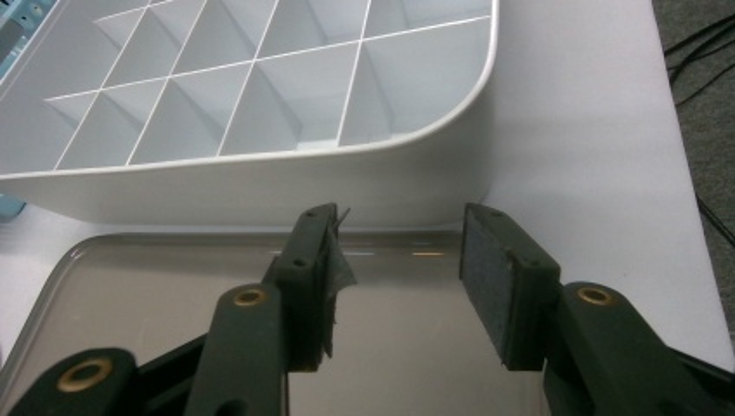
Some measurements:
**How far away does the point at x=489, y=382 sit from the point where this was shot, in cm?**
14.0 cm

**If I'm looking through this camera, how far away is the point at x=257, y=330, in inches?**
2.4 in

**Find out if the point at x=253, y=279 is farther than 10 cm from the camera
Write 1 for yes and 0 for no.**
1

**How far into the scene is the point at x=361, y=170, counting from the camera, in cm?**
13.2 cm

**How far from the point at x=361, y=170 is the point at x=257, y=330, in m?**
0.079 m

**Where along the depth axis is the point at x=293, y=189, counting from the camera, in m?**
0.154 m

